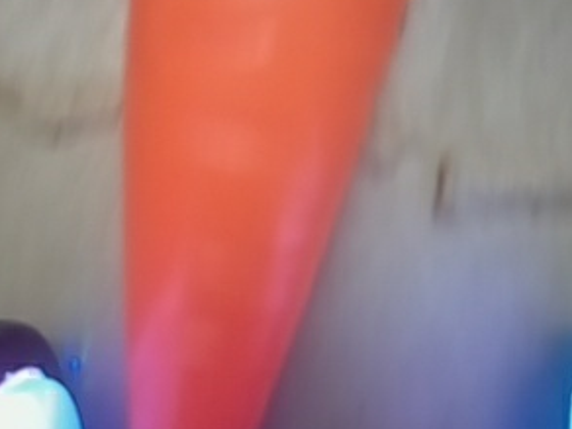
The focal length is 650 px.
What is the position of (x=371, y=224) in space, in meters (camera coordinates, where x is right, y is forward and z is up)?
(0.009, 0.071, -0.001)

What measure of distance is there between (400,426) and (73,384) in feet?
0.114

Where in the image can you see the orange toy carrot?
(290,49)

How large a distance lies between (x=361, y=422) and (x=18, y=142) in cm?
4.7

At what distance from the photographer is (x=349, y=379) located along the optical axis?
71 mm

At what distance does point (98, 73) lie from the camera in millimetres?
68

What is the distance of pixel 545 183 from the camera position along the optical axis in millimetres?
72

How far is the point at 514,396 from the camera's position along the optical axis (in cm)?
7.2

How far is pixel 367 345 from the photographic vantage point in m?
0.071

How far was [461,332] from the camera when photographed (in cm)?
7.2

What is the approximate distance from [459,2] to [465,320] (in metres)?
0.036

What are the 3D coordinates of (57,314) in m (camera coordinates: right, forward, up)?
(-0.023, 0.068, -0.010)

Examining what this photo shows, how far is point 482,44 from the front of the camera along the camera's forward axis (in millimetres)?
71

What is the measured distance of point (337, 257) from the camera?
0.071 meters

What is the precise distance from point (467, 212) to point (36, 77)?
0.160 feet
